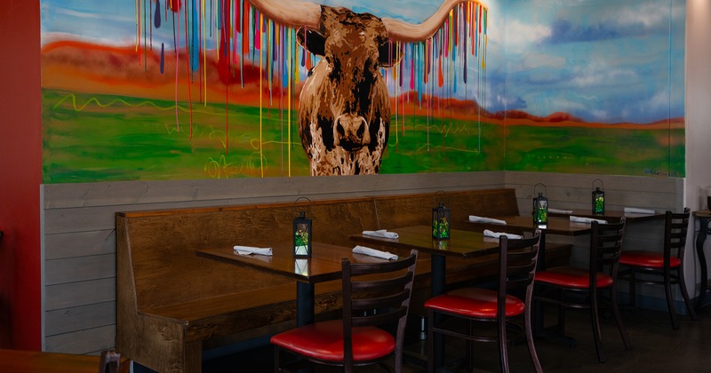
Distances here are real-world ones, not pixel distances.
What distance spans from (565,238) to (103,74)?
4.54 meters

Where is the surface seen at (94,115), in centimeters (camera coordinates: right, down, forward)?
(-148, -40, 380)

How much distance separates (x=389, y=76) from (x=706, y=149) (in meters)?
3.01

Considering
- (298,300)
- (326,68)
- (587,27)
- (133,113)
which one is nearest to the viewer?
(298,300)

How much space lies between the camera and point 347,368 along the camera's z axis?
2848 millimetres

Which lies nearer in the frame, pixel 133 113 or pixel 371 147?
pixel 133 113

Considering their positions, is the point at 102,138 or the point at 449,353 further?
the point at 449,353

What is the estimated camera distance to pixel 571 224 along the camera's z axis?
4.88m

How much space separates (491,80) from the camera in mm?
6699

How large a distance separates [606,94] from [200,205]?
3892mm

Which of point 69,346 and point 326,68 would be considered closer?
point 69,346

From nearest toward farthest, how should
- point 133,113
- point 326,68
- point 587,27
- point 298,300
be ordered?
point 298,300, point 133,113, point 326,68, point 587,27

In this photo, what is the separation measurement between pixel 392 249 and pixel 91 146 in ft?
7.91

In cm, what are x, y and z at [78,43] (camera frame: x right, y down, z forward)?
(-153, -80, 371)

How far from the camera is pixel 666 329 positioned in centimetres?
526

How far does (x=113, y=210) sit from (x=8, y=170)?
651 millimetres

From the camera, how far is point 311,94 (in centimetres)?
500

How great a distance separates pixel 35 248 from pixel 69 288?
289mm

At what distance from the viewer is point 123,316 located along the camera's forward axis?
12.5 ft

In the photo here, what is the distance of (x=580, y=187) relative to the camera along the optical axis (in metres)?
6.26

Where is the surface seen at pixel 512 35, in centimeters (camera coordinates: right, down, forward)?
(158, -153, 675)

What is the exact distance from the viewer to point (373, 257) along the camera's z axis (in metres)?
3.43

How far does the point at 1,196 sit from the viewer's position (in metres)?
3.93
